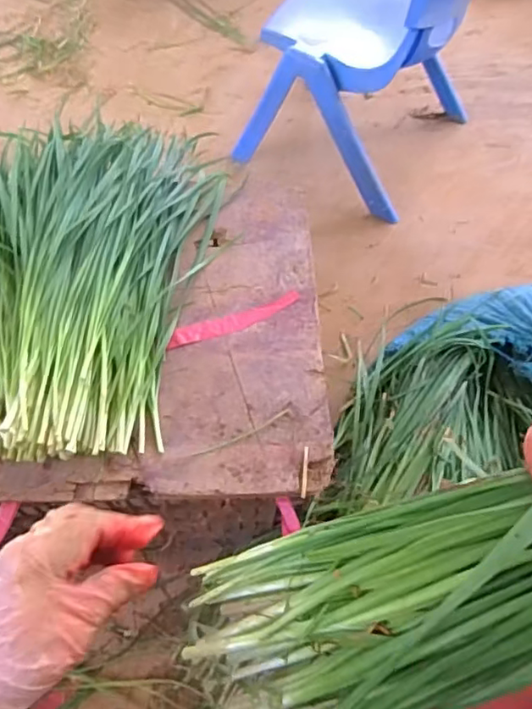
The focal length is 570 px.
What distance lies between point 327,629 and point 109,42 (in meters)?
1.441

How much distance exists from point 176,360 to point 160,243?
14.8 cm

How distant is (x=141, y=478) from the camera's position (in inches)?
20.61

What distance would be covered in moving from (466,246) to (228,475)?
71.5 cm

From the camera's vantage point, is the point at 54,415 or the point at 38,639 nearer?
the point at 38,639

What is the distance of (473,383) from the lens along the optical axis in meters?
0.812

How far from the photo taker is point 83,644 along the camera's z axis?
12.52 inches

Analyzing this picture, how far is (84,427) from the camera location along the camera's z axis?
1.628ft

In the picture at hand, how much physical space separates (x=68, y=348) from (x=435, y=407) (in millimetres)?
482

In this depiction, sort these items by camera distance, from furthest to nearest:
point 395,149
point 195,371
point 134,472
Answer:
1. point 395,149
2. point 195,371
3. point 134,472

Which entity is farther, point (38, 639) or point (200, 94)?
point (200, 94)

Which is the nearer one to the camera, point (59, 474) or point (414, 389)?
point (59, 474)

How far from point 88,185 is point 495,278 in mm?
712

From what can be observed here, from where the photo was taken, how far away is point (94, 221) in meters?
0.605

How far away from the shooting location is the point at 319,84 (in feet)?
3.114

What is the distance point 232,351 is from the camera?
1.950 ft

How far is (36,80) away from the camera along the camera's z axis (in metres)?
1.273

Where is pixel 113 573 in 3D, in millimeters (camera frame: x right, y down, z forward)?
(-95, 135, 347)

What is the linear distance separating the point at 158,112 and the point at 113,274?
79.5cm

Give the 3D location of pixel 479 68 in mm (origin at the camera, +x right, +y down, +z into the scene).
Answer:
(471, -641, 1339)

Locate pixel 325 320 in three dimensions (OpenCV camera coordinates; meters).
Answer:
(0.094, -0.055, 0.957)

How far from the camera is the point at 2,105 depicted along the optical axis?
4.023 feet

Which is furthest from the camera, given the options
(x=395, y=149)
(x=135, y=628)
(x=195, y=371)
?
(x=395, y=149)
